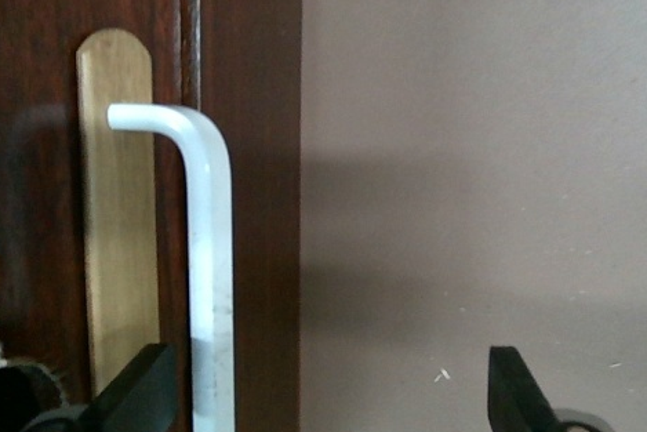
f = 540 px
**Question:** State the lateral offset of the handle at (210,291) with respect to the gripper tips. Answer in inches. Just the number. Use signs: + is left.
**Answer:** 1.3

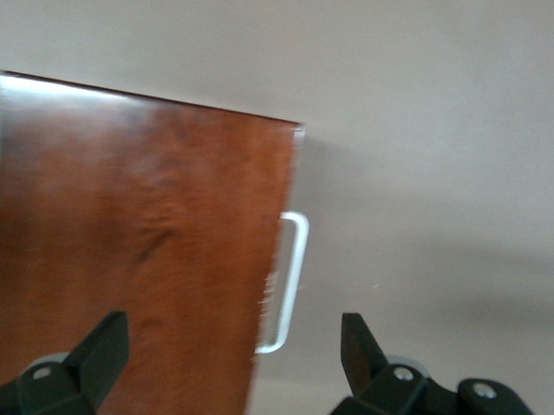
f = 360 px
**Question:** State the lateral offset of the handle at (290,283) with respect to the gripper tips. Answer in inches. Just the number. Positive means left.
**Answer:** -2.4

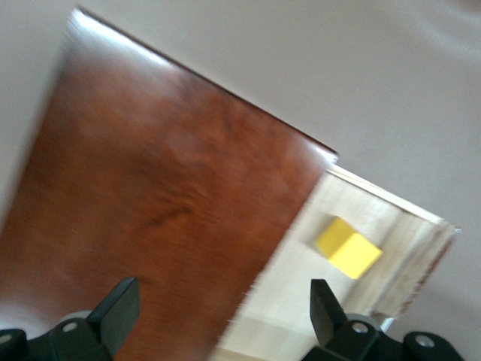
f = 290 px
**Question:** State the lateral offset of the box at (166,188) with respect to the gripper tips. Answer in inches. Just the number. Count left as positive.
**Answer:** 2.5

